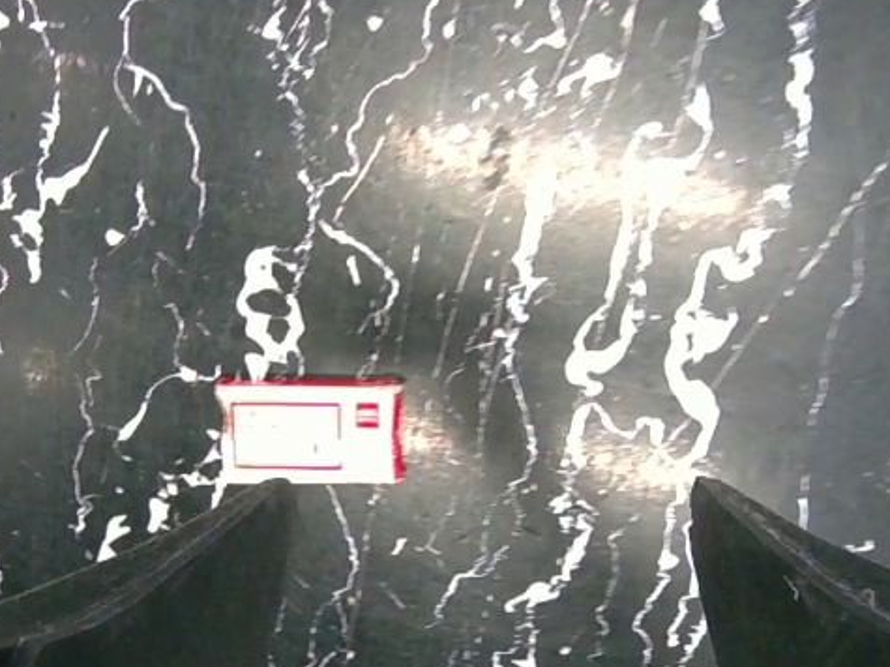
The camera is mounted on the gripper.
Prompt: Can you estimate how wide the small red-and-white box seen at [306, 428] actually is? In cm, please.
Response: 4.0 centimetres.

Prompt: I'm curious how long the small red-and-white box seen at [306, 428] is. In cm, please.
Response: 6.8 centimetres.

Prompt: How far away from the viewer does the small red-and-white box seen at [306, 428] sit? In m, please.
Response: 0.283 metres.

